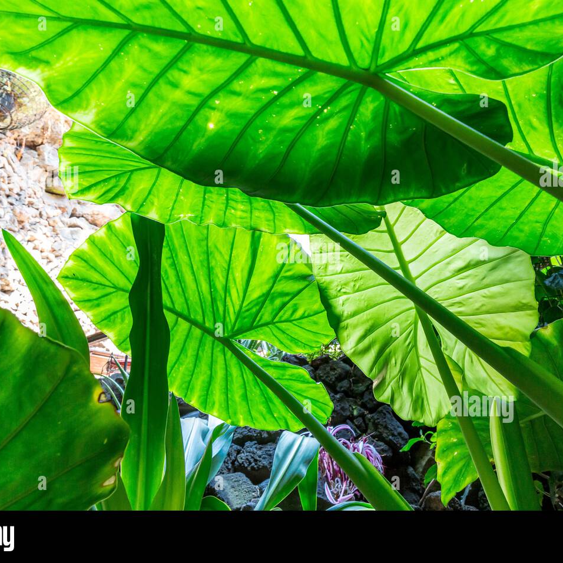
depth reading for the spot at pixel (103,431): 17.9 inches
farthest of the elephant ear leaf @ (180,195) and the leaf stem @ (453,391): the elephant ear leaf
distance camera to the spot at pixel (55,438): 17.7 inches
the elephant ear leaf @ (180,195) → the leaf stem @ (453,391) length: 23.7 inches
sensor-to-spot at pixel (75,7) distance: 23.5 inches
the spot at pixel (75,7) / the spot at pixel (103,431) distance: 17.6 inches
